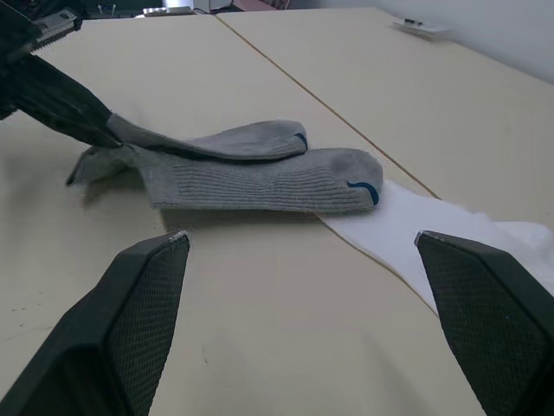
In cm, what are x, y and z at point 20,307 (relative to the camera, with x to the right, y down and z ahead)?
(-13.7, 5.3, 18.1)

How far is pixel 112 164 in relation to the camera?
0.252 metres

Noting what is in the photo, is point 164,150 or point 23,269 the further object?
point 164,150

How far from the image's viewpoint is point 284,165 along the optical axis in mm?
271

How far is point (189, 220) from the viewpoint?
23.6cm

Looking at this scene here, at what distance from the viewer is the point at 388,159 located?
1.038ft

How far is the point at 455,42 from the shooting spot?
669 millimetres

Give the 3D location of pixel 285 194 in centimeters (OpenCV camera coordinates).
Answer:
(0.8, -1.0, 24.7)

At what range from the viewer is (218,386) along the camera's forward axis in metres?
0.154

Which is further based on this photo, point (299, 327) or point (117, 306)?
point (299, 327)

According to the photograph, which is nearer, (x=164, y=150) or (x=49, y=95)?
(x=49, y=95)

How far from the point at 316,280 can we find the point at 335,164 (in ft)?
0.336

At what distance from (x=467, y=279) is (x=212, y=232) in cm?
17.5

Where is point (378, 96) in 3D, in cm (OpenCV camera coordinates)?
(13.2, -14.1, 42.4)

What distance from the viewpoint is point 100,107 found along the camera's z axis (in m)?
0.213

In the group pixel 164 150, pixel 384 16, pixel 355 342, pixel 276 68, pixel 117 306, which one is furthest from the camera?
pixel 384 16

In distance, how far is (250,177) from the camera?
25.5 cm

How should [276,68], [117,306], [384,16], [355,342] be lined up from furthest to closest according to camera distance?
1. [384,16]
2. [276,68]
3. [355,342]
4. [117,306]

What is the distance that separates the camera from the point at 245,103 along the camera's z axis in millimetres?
378

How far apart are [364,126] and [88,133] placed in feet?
0.859

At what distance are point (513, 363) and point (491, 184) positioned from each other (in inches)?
11.29

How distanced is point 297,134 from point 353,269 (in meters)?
0.133

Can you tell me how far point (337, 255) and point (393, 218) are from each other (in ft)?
0.199
